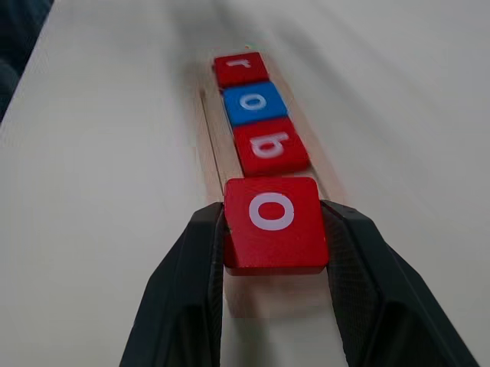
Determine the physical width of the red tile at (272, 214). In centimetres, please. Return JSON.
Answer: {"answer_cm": 2.9}
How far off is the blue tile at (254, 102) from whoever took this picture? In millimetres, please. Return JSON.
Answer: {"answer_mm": 166}
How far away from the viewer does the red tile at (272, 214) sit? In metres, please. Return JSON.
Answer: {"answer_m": 0.096}
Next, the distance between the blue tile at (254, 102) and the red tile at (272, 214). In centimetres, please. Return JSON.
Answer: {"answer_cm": 8.9}
